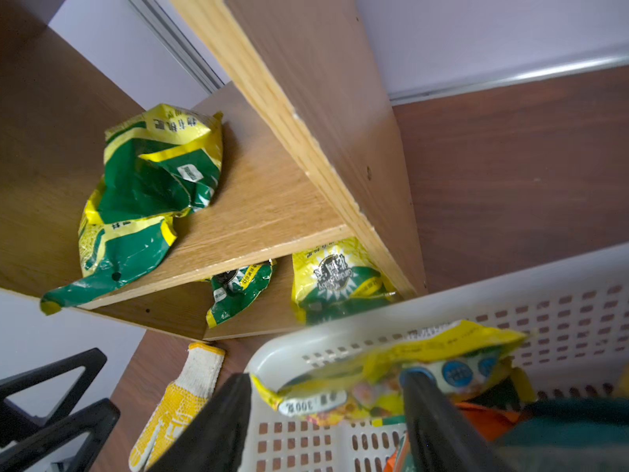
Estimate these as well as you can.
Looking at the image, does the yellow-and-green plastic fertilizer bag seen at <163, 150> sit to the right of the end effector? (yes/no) No
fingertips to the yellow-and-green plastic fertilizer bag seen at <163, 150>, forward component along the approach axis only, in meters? 0.143
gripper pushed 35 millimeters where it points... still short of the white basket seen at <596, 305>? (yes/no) Yes
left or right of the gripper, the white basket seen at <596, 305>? right
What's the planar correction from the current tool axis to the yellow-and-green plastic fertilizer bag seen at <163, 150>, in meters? 0.118 to the left, 0.054 up
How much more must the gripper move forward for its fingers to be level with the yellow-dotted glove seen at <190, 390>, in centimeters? 16.7
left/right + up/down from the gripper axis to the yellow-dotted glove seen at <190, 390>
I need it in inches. 6.7 to the left, 9.5 down
